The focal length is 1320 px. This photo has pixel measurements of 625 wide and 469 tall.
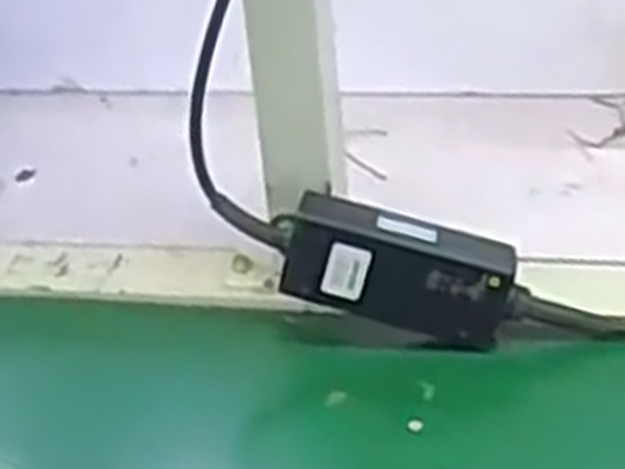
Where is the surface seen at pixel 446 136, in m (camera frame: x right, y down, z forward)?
(0.092, -0.067, 0.905)

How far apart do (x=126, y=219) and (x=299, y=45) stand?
24.1cm

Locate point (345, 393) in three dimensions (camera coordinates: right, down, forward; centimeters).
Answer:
(1.6, 7.9, 66.5)

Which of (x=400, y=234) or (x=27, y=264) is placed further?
(x=27, y=264)

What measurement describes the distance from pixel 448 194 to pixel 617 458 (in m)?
0.25

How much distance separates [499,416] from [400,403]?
0.05 meters

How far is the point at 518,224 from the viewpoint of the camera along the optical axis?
779 mm

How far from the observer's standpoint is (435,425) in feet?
2.11

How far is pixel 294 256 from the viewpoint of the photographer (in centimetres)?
67.4

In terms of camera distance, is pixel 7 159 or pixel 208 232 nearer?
pixel 208 232

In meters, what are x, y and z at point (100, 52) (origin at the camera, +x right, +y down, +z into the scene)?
(-0.172, -0.148, 1.063)

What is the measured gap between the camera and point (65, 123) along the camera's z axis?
1.00m

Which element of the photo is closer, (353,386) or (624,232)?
(353,386)

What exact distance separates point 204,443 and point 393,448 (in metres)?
0.17

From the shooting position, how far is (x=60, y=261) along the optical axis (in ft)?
2.63

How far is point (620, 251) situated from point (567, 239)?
3.1 centimetres

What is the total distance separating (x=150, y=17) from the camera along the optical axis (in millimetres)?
1060

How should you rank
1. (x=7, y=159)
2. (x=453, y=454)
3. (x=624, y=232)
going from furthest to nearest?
1. (x=7, y=159)
2. (x=624, y=232)
3. (x=453, y=454)

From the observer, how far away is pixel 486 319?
0.68 metres

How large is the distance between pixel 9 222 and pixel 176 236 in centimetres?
11.2

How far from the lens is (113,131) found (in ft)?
3.22

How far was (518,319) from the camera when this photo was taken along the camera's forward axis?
0.68 metres

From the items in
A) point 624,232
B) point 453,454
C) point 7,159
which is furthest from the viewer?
point 7,159
